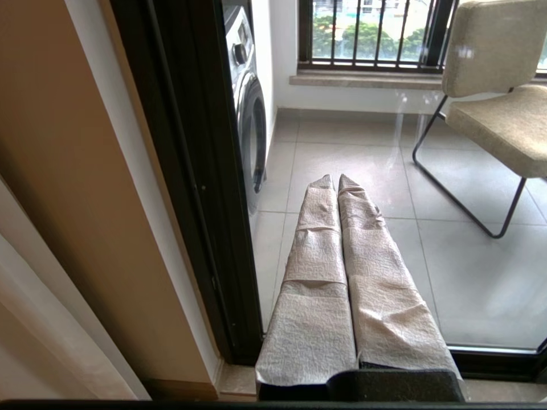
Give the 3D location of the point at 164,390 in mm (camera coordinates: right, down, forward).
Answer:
(-298, 516, 1052)

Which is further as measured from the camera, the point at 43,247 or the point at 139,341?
the point at 139,341

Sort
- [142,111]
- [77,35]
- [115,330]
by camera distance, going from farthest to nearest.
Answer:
[115,330]
[142,111]
[77,35]

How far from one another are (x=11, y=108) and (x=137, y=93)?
15.0cm

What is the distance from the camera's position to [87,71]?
1.490ft

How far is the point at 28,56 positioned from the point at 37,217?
279 mm

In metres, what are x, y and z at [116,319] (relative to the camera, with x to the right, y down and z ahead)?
(-0.331, 0.246, 0.824)

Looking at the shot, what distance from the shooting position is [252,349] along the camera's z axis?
43.76 inches

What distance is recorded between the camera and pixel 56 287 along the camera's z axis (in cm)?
61.8

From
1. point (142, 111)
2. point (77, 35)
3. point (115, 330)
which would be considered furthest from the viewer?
point (115, 330)

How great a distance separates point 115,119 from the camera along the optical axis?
50.4 cm

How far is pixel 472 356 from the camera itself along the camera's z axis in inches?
40.80

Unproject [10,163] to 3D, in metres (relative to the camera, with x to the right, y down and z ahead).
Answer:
(-0.369, -0.059, 0.563)

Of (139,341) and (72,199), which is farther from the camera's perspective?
(139,341)

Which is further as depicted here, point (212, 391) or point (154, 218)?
point (212, 391)

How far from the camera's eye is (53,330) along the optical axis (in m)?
0.61

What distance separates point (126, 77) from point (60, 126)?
105 millimetres

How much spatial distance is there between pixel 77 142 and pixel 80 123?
32 millimetres

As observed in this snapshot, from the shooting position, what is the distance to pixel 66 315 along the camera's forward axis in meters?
0.63

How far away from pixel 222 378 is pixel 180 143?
76.1 centimetres

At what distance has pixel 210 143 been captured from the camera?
0.66 meters

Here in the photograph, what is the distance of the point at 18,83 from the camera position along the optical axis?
1.571ft

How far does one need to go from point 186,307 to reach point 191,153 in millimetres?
328
